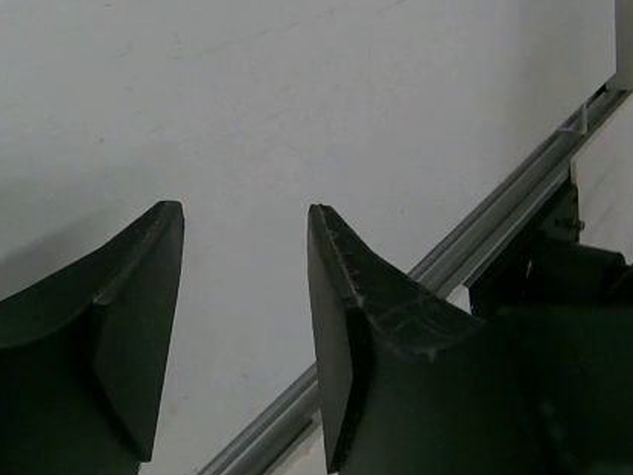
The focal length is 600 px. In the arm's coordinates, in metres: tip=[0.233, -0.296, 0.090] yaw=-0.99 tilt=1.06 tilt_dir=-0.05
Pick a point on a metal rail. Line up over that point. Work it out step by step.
Metal rail: at (504, 219)
Spot straight below the gripper: (85, 183)
Offset right in the image ~ 0.338 m
Offset up in the image ~ -0.066 m
Image right, in the arm's axes = (cos(yaw), sin(yaw)) = (cos(-0.99), sin(-0.99)) = (0.549, -0.836)
Image up, in the arm's axes = (-sin(yaw), cos(yaw)) = (0.836, 0.549)
Move = offset right * image right + offset up * image up = 0.338 * (0.549, -0.836) + (-0.066) * (0.836, 0.549) = (0.130, -0.319) m
Goal = tip + move = (0.233, -0.296) + (0.130, -0.319) = (0.363, -0.615) m
Distance to move = sqrt(0.130**2 + (-0.319)**2) = 0.344 m
Lined up before moving (within 0.02 m)? 0.344 >= 0.02, so no
